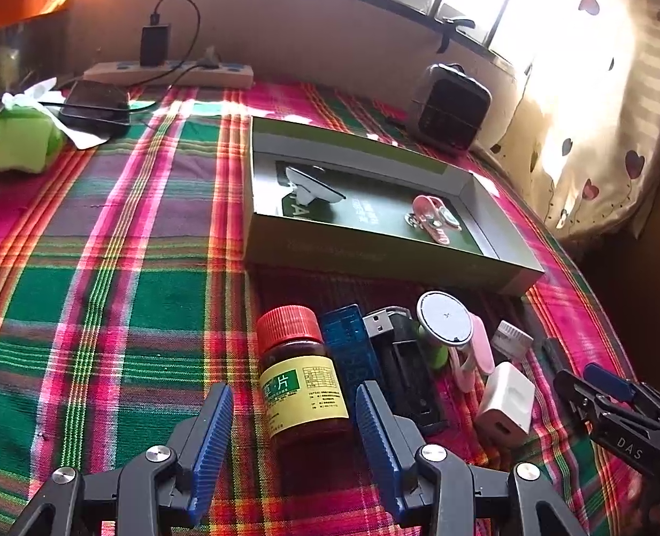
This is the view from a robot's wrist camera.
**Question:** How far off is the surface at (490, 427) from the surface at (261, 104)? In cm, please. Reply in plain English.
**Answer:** The surface at (490, 427) lies at a distance from the surface at (261, 104) of about 42.1 cm.

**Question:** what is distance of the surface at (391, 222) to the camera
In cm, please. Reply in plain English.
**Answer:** In this image, the depth of the surface at (391, 222) is roughly 26.5 cm.

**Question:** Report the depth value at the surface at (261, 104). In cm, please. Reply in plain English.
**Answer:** The surface at (261, 104) appears at a camera distance of 38.9 cm.

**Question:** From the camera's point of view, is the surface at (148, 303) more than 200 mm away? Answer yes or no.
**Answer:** No.

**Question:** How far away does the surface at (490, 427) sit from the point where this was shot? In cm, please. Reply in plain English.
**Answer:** Looking through the camera, the surface at (490, 427) is about 15.1 cm away.

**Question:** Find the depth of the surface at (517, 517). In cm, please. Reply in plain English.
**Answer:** The surface at (517, 517) appears at a camera distance of 4.9 cm.

